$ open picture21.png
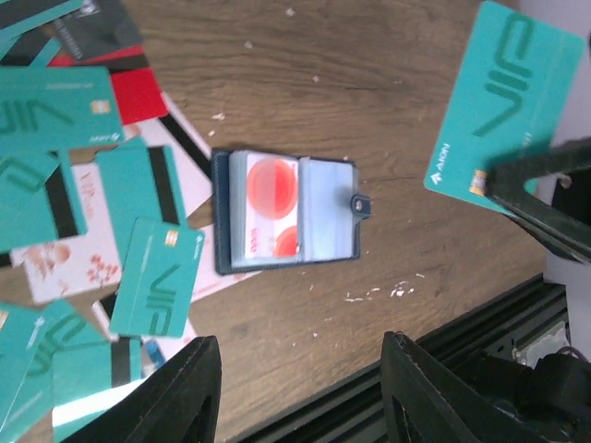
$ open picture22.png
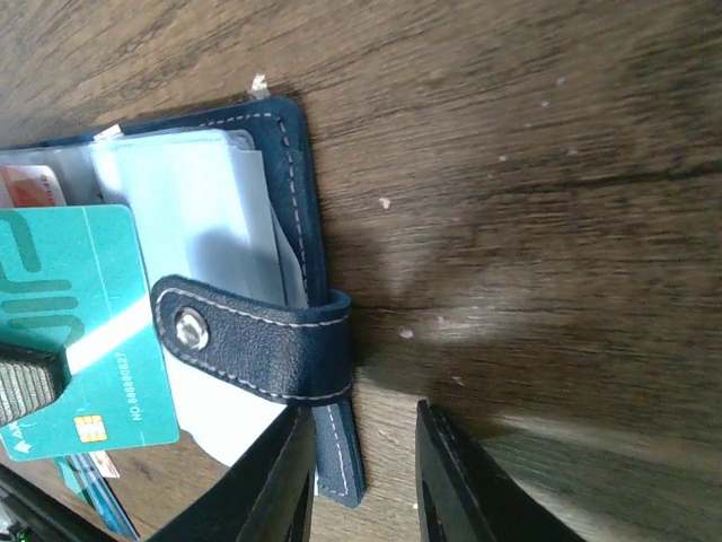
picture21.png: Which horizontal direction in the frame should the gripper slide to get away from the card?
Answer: left
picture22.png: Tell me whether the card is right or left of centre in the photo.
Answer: left
